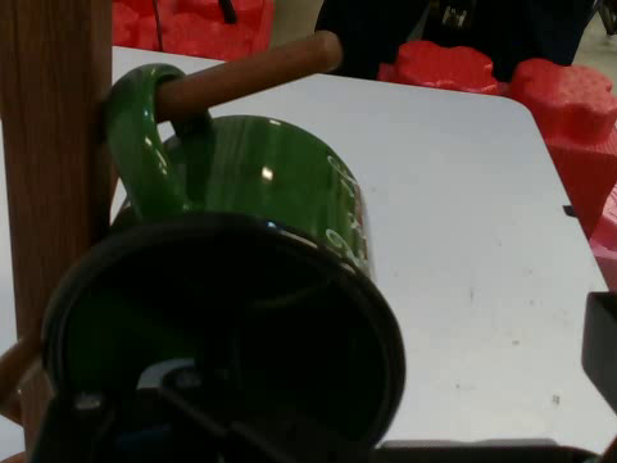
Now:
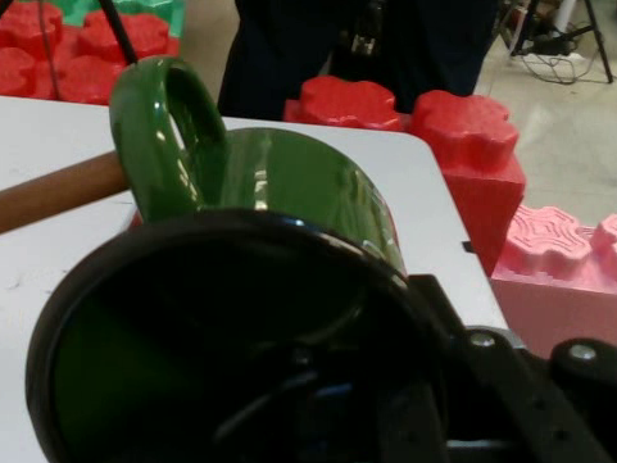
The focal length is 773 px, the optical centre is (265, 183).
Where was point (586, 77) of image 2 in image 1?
out of view
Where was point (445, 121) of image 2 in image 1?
[546, 89]
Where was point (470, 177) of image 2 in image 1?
[570, 147]
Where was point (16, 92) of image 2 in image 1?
[120, 45]
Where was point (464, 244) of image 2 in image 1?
[566, 208]
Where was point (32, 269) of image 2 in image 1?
hidden
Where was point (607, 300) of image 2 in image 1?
out of view
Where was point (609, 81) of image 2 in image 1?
out of view
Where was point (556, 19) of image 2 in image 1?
out of view
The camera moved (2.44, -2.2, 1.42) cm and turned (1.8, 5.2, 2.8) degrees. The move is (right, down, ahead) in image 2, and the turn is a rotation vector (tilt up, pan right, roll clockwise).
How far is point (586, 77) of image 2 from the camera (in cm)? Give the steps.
Match in image 1: out of view, so can't triangulate
Depth ≈ 253.6 cm
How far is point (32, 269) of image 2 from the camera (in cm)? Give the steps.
Match in image 1: hidden, so can't triangulate
Depth ≈ 58.2 cm
